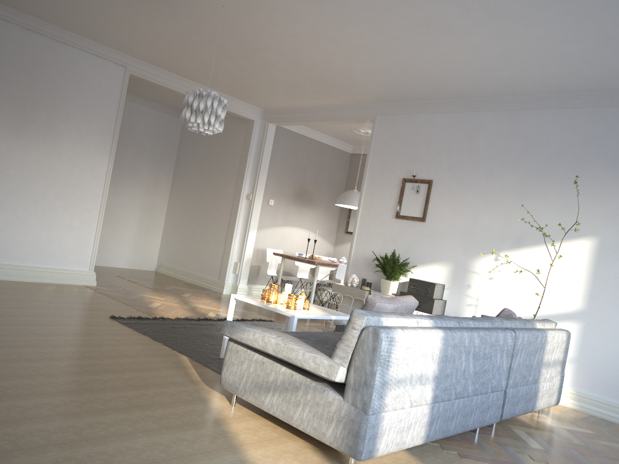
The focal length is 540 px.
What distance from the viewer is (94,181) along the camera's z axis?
6363mm

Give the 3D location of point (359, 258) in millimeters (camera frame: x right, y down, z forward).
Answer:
(601, 215, 6461)

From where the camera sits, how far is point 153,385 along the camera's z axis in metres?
3.20

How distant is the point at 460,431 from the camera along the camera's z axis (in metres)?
3.05

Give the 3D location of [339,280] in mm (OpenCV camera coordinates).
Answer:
(525, 705, 9397)

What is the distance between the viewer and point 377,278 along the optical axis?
20.5ft

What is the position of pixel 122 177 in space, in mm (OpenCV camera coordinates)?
(-3027, -1013, 8673)

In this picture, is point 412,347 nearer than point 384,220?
Yes

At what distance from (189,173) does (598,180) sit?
6.25 metres

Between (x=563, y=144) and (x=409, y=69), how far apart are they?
5.23 ft

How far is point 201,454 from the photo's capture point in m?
2.38

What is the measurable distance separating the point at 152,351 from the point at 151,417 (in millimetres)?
1334

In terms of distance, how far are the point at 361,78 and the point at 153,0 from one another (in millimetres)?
2175

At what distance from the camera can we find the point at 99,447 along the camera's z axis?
227 centimetres

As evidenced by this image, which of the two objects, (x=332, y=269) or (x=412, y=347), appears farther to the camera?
(x=332, y=269)

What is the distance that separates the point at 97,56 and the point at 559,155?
5105 millimetres

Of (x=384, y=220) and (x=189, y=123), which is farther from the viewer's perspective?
(x=384, y=220)

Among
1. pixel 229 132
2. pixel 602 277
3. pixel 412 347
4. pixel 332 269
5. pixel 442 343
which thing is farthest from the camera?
pixel 332 269

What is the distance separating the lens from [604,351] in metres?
4.55

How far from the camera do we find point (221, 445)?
8.27ft

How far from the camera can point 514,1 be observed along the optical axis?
137 inches

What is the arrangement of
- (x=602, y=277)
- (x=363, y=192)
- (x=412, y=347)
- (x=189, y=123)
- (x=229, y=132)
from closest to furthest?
(x=412, y=347) → (x=189, y=123) → (x=602, y=277) → (x=363, y=192) → (x=229, y=132)

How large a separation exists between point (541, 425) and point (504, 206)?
220 cm
